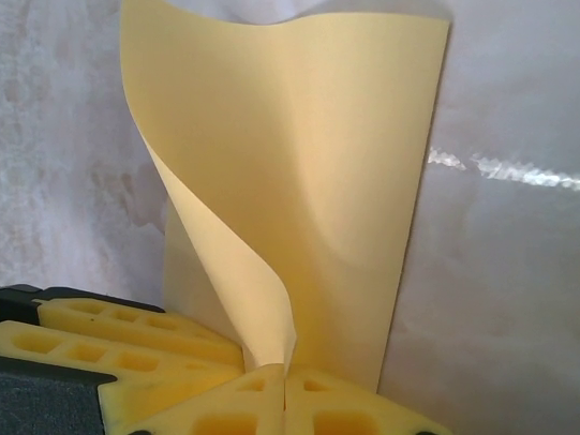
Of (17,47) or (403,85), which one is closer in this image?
(403,85)

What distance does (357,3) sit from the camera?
0.087 metres

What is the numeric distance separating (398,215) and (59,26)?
0.705ft

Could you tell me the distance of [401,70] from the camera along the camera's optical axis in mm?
81

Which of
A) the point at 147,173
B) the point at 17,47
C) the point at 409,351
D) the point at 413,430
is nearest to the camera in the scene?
the point at 413,430

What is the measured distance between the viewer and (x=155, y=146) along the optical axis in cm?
11.5

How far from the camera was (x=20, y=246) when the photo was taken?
325mm

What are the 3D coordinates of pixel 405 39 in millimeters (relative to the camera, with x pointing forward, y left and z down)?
(80, -22, -34)

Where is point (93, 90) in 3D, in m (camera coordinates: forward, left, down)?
(0.191, 0.089, -0.058)

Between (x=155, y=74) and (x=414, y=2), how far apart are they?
0.071m

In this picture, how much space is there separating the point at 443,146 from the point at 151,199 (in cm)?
11.5

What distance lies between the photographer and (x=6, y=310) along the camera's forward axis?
0.116 meters

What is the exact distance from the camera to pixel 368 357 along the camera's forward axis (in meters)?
0.091

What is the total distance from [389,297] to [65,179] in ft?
0.678

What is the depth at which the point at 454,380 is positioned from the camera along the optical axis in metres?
0.079

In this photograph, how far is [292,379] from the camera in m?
0.081

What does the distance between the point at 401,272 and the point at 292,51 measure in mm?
55

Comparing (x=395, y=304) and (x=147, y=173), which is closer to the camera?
(x=395, y=304)

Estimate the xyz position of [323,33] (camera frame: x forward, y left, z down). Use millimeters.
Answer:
(93, -7, -40)

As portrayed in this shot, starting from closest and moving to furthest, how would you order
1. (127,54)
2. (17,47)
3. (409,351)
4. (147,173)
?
(409,351) < (127,54) < (147,173) < (17,47)

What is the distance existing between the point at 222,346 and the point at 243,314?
1.4 centimetres

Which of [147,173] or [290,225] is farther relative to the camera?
[147,173]

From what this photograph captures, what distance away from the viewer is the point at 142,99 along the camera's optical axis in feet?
0.383
